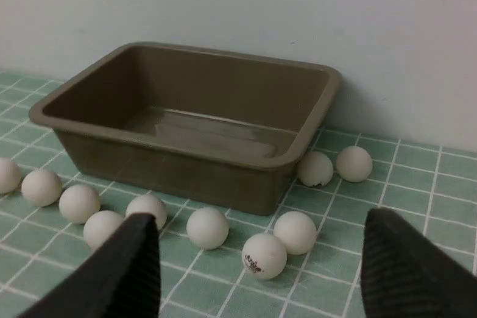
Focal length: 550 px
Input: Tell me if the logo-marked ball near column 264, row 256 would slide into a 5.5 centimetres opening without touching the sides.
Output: Yes
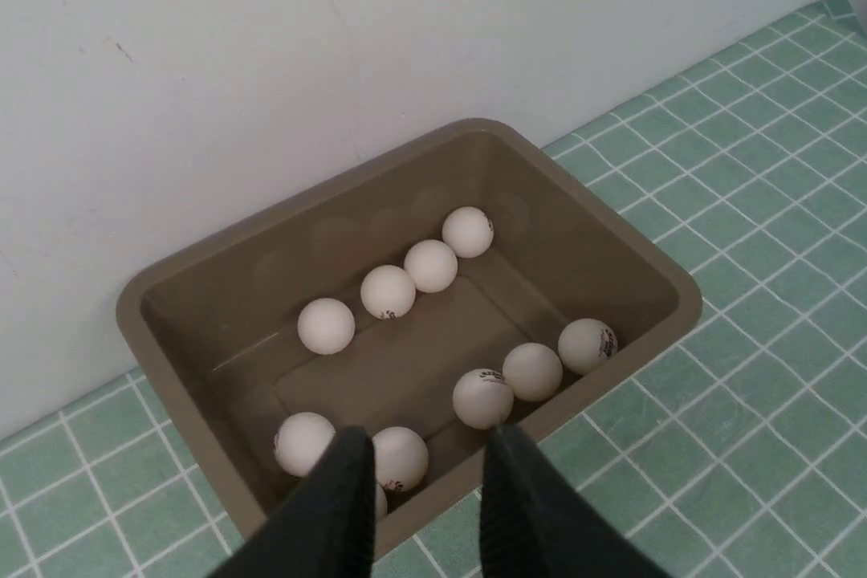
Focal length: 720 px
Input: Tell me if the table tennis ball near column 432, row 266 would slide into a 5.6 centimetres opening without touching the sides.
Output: Yes
